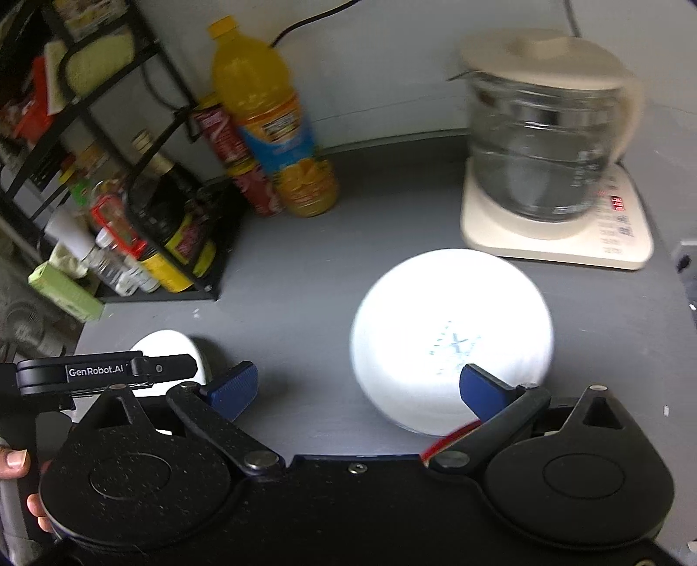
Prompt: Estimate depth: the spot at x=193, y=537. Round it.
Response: 3 centimeters

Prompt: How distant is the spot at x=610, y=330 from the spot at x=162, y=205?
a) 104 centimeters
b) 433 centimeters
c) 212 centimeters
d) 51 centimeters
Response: d

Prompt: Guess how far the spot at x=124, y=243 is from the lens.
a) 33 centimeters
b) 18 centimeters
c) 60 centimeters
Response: a

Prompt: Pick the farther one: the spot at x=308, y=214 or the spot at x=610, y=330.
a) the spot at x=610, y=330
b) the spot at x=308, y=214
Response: b

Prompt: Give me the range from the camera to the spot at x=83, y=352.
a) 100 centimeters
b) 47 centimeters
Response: b

